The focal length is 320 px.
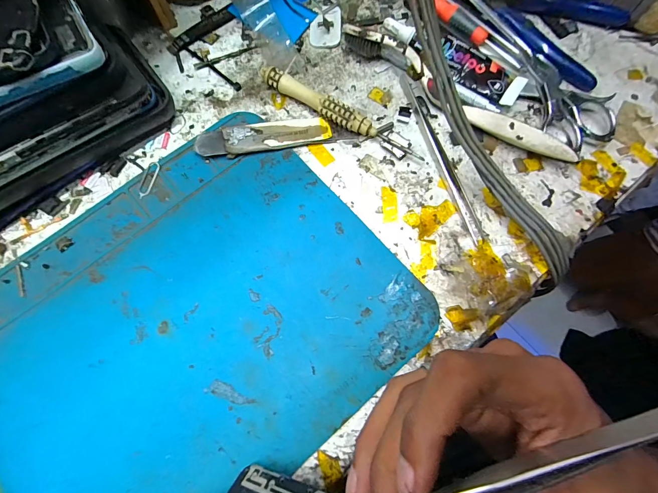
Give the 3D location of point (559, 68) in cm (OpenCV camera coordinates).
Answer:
(16.7, -12.9, 23.1)

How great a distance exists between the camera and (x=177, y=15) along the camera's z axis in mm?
254

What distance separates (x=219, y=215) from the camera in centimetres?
20.6

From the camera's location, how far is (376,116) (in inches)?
8.97

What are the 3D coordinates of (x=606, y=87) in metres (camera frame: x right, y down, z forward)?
(0.204, -0.117, 0.235)

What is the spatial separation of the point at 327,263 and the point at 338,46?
17.3 cm

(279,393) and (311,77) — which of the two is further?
(311,77)

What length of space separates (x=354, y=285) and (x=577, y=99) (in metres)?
0.199

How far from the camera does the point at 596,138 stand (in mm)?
216

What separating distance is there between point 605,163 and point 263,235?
237 millimetres

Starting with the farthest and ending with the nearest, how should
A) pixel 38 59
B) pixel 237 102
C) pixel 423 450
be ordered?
pixel 237 102 > pixel 38 59 > pixel 423 450

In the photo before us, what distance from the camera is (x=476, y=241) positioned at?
201 millimetres

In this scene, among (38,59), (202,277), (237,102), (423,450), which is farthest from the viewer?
(237,102)

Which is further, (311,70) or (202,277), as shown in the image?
(311,70)

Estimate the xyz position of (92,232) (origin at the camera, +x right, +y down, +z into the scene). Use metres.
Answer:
(-0.150, -0.009, 0.201)

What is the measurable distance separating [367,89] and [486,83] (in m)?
0.084

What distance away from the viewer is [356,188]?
0.212 meters

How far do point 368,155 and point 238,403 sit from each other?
0.569 feet

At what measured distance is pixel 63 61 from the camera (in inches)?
5.84

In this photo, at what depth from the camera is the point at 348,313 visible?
187 millimetres

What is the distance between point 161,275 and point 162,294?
0.012m

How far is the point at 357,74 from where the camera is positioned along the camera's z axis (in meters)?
0.239
